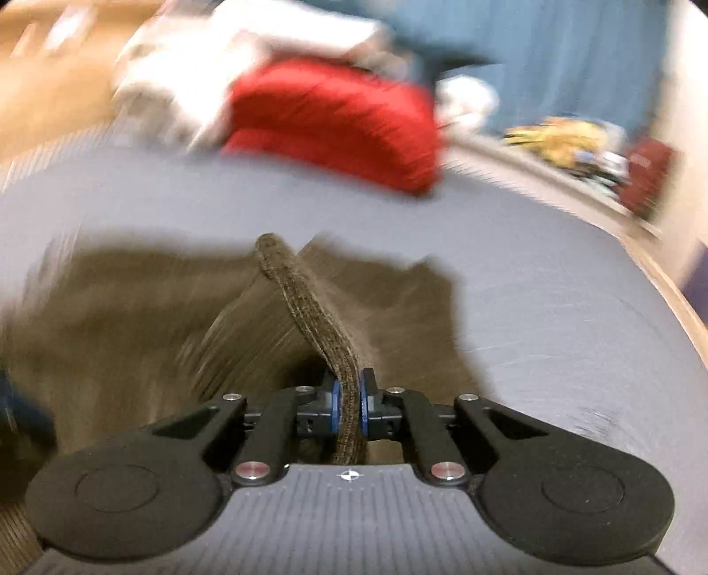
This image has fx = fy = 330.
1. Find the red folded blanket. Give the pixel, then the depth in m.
[336, 120], 0.67 m
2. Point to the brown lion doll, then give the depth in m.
not in frame
